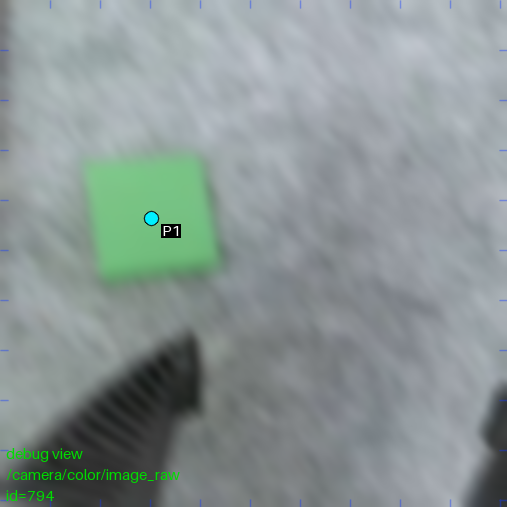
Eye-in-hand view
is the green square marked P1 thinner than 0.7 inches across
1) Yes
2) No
2
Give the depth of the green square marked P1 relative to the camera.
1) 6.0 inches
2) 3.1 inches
1
